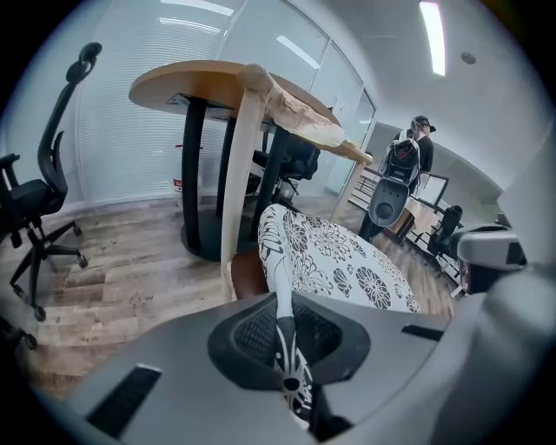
Could you figure out which of the cushion near 338,261 and the brown seat near 247,275 is farther away?
Answer:
The cushion, I'd say.
Guess how far the surface at 354,210 is from the lens. No need to be exact.
Answer:
I'd estimate 246 centimeters.
Looking at this photo, what's the depth of the surface at 178,194? No need to be exact.
Answer:
That's 89 centimeters.
For this image, determine the depth of the surface at 360,224. No need to be exact.
Answer:
It's about 188 centimeters away.
Along the viewing direction, how far away is the surface at 282,137? No need to be exact.
Answer:
Approximately 56 centimeters.
Tell me which of the surface at 327,233 and the surface at 326,208 is more distant from the lens.
Answer:
I'd go with the surface at 326,208.
Camera-to-surface at 242,222 range? No need to be exact.
Answer:
Somewhere near 99 centimeters.
How far is the brown seat near 247,275 away from the cushion near 338,261? No need to be exact.
Answer:
Looks like 19 centimeters.
